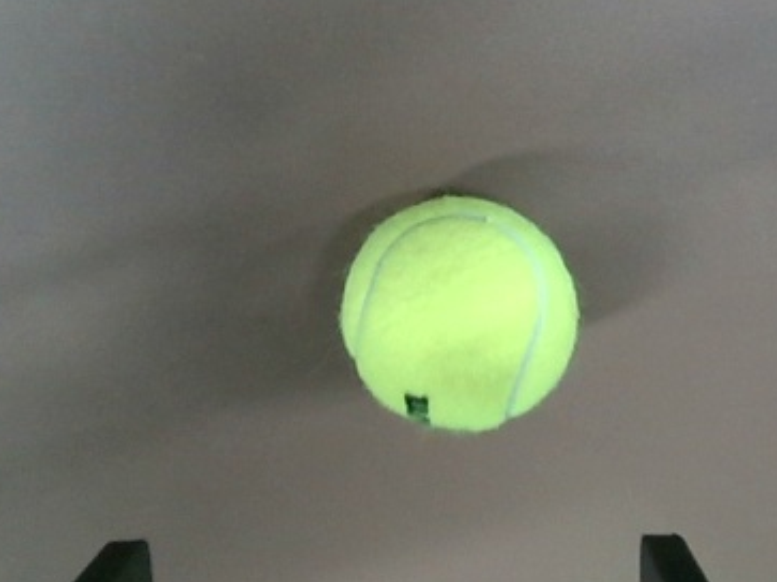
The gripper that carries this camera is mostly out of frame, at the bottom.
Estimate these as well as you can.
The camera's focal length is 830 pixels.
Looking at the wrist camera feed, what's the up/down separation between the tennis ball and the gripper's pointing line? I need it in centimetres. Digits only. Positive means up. 3.9
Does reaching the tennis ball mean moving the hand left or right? right
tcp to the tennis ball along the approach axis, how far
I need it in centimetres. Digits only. 5.4
